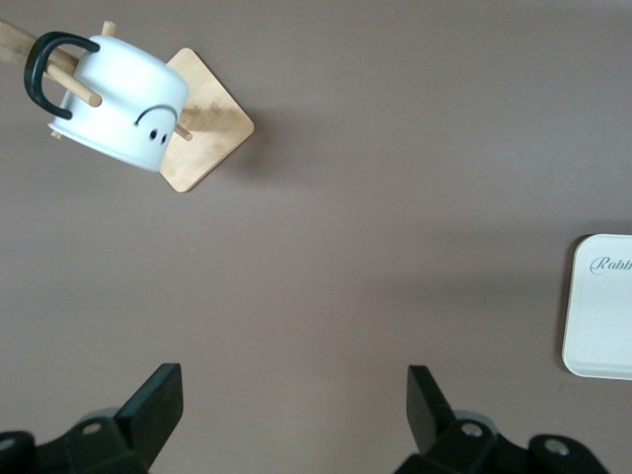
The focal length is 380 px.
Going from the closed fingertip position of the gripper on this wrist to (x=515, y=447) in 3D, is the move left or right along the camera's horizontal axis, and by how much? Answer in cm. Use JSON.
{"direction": "right", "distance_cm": 6.5}

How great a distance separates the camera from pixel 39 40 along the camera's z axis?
0.900 feet

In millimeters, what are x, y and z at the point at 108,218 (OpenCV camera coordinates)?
(-344, -37, 619)

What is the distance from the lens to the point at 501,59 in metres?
0.55

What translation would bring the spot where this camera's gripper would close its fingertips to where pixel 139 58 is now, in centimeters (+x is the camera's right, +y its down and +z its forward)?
(-13.3, -20.8, 13.8)

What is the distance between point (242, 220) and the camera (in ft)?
1.98

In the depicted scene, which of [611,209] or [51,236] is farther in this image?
[51,236]

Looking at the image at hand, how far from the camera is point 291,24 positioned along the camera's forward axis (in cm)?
56.2

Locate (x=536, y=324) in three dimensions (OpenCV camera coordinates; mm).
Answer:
(337, 129, 588)

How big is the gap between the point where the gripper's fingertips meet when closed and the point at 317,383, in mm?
493

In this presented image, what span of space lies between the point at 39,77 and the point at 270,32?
1.208 feet

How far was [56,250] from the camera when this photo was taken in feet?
2.07

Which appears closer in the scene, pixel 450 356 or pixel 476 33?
pixel 476 33

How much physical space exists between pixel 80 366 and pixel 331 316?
44.4 centimetres

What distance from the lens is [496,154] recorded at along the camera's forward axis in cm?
56.3

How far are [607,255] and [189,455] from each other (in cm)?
74.9

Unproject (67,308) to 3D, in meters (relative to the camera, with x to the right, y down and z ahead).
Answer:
(-0.426, 0.114, 0.643)

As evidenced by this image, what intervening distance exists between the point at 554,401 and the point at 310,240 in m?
0.46

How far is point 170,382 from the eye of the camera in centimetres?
13.9

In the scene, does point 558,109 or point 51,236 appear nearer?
point 558,109

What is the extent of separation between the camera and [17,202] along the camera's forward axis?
62.8 cm

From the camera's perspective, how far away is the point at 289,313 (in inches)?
24.23

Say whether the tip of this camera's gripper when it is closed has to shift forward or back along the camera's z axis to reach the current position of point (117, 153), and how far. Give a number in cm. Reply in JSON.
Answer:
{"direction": "forward", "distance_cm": 15.2}

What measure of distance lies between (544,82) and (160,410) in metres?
0.63

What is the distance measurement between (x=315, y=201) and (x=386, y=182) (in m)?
0.11
